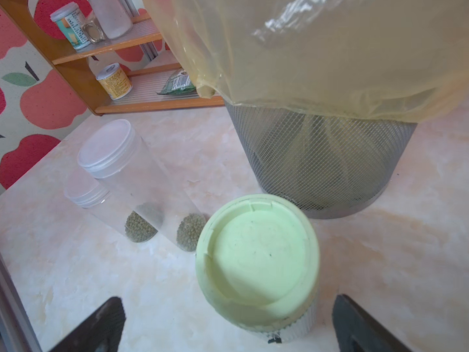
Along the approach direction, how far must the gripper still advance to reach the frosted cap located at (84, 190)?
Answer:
approximately 7 inches
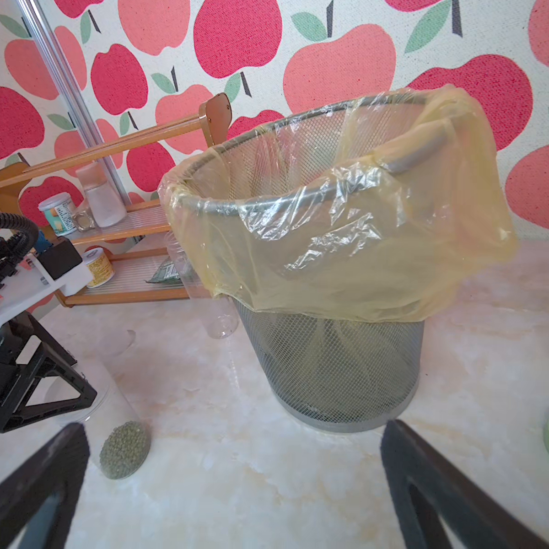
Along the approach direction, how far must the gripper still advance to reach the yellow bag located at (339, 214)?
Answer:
approximately 4 inches
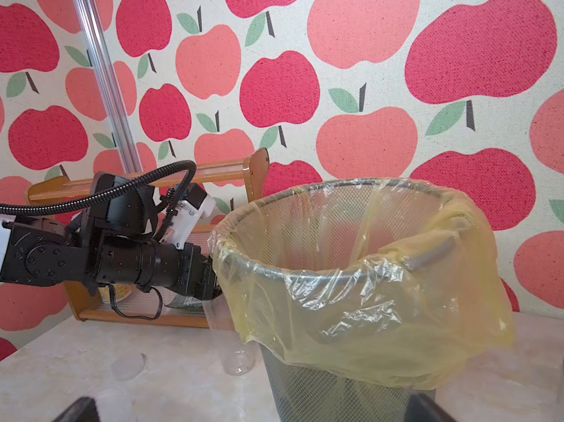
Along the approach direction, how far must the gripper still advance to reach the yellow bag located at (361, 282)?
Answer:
approximately 5 inches
